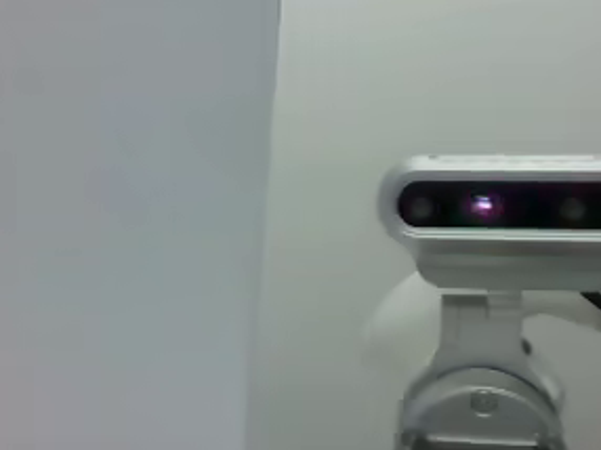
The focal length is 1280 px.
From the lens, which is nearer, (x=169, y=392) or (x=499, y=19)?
(x=169, y=392)

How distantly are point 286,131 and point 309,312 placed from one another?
0.848 feet

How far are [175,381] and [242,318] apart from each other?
2.39 inches

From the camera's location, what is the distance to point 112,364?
2.739ft

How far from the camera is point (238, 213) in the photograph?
0.831 meters

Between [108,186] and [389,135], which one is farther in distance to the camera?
[389,135]

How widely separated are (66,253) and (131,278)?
0.152ft

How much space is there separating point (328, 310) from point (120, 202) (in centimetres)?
100.6

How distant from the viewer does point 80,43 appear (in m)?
0.828

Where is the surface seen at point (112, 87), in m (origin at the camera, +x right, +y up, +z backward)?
(-0.123, 0.090, -0.829)

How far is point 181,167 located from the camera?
83.0cm

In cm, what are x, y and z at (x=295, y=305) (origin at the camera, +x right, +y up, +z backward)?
(-0.7, -11.5, -181.6)

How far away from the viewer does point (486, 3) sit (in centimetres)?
178.5

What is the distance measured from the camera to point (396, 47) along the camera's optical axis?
5.876ft

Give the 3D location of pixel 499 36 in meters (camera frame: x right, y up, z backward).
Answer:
(0.273, 0.261, -1.789)

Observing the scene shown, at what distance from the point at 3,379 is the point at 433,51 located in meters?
1.083

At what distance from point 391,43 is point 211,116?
99.7cm

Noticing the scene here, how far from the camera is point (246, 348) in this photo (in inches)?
32.73

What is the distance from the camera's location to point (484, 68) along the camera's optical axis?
1792mm

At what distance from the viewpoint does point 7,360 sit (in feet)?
2.745

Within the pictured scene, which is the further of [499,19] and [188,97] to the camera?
[499,19]
